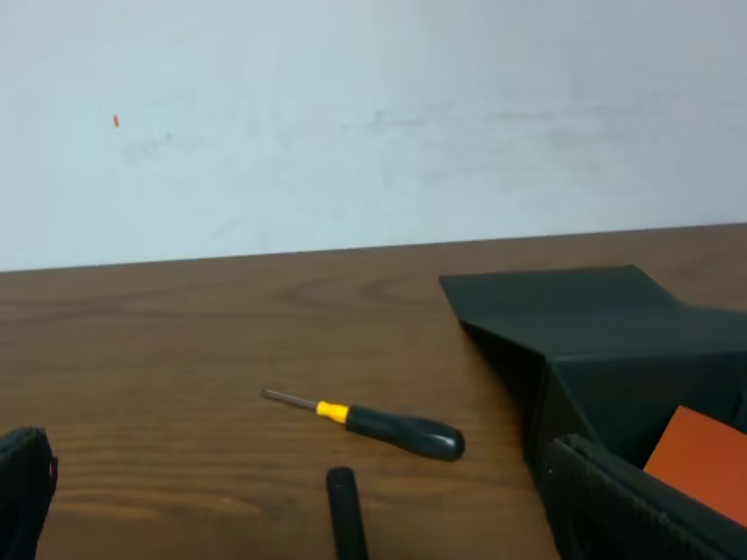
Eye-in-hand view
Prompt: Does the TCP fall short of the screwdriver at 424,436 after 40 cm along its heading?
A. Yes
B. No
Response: B

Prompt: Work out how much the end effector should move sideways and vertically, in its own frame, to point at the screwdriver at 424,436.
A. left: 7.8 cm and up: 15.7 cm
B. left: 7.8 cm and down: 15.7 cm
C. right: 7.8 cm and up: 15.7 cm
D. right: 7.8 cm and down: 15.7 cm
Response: D

